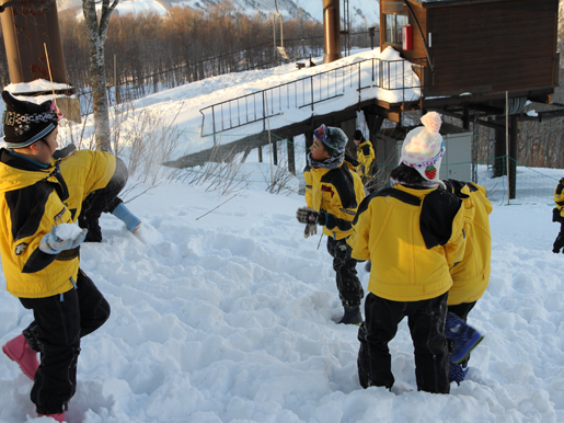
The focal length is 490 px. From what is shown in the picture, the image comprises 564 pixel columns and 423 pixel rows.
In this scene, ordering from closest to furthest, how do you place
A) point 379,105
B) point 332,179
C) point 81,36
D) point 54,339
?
point 54,339 < point 332,179 < point 379,105 < point 81,36

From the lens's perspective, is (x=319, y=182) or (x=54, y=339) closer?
(x=54, y=339)

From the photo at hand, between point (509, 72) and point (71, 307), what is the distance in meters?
16.2

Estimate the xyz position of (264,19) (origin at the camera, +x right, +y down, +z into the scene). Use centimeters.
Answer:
(-180, -1972, 5041)

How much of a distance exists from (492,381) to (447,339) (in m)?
0.45

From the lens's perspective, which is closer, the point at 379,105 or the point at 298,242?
the point at 298,242

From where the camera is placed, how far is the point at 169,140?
891 centimetres

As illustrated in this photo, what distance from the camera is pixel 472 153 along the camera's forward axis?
58.5ft

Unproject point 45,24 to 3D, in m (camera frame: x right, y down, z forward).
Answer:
(-3.94, -3.11, 8.16)

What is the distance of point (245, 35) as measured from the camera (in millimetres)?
42417

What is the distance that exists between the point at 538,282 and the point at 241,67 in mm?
38107

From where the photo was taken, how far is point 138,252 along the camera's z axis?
446 cm

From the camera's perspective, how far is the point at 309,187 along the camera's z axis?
3715 mm

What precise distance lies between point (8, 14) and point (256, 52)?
3324cm

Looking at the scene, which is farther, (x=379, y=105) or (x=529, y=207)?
(x=379, y=105)

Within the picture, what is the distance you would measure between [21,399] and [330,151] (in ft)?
7.60

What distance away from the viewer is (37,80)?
27.1 ft

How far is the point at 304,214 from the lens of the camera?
3.39 m

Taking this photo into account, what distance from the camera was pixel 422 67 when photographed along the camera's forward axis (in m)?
15.2

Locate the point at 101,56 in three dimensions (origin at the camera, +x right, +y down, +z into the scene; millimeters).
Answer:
(-2823, -2421, 7655)

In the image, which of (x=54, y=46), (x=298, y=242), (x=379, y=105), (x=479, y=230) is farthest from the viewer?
(x=379, y=105)

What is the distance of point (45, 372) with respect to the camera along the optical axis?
2.22 m

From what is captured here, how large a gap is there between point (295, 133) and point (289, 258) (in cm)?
1107
